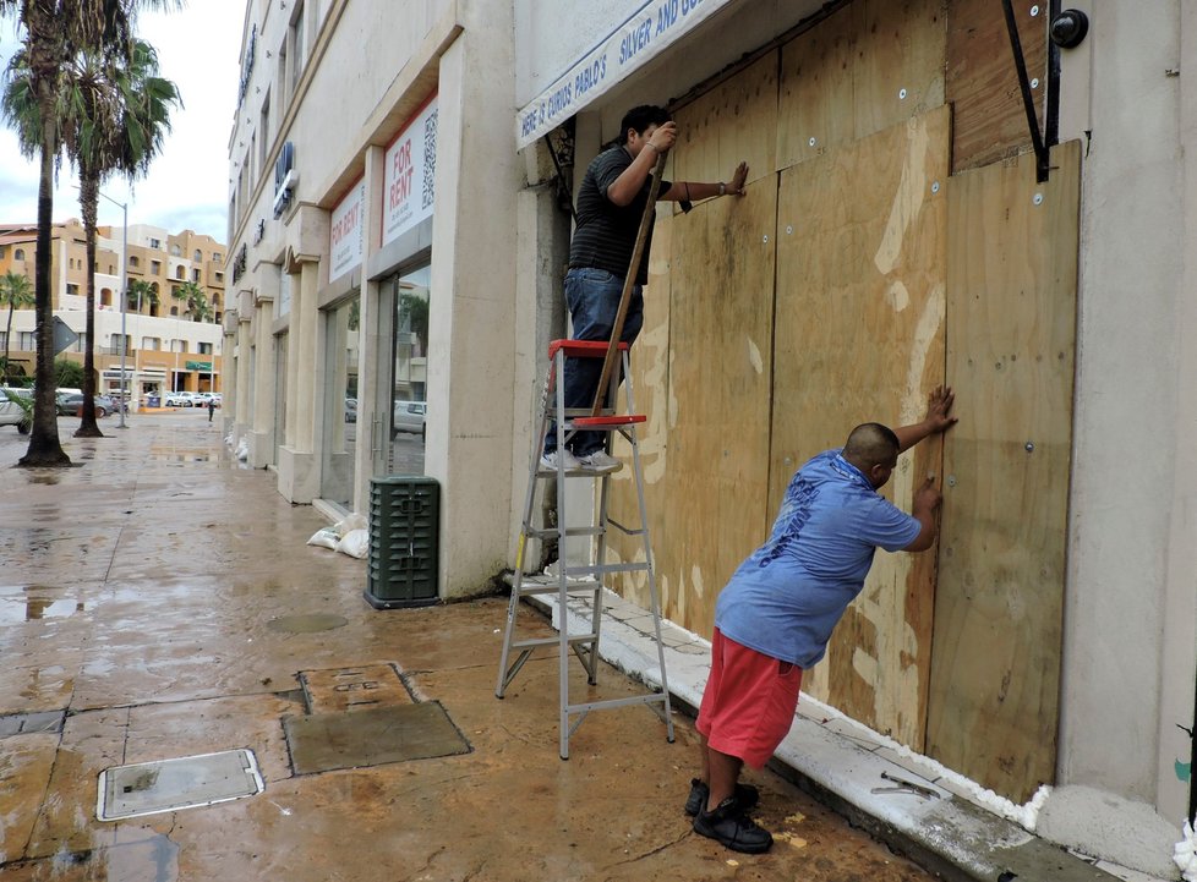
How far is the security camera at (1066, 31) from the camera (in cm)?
284.6
